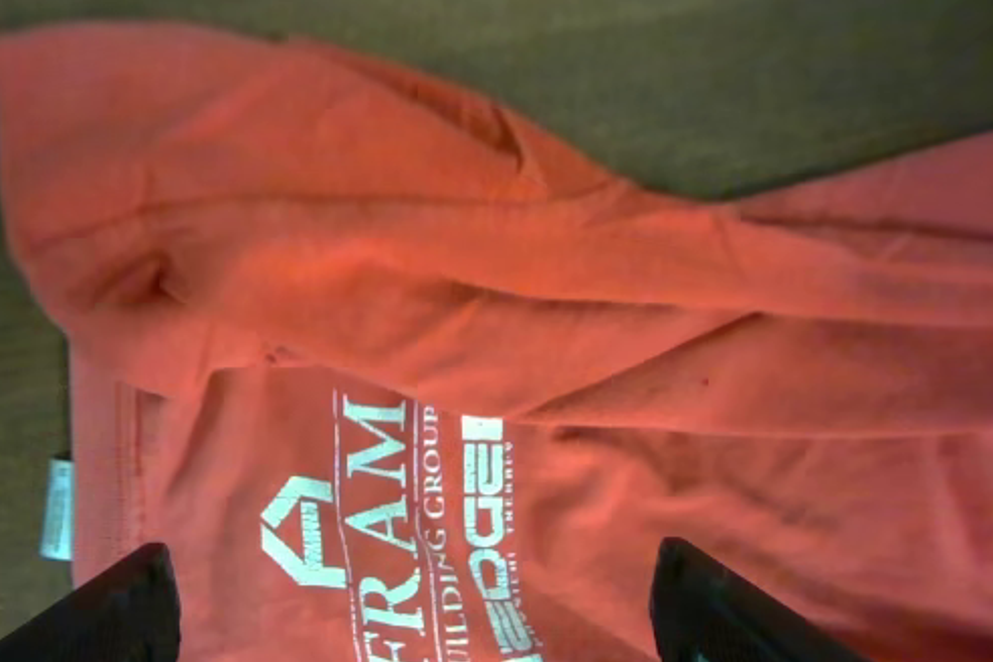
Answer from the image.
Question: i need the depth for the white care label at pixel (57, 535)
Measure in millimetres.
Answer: About 229mm.

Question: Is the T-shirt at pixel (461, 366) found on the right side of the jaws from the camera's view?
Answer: Yep.

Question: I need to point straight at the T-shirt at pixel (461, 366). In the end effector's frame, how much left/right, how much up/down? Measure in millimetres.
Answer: Right by 15mm, then down by 38mm.

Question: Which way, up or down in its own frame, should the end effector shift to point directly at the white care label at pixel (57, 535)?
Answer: Down.

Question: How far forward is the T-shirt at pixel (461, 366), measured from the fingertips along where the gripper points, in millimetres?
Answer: About 137mm.

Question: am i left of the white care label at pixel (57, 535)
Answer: Nope.

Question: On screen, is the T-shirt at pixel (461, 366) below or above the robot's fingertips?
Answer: Above.

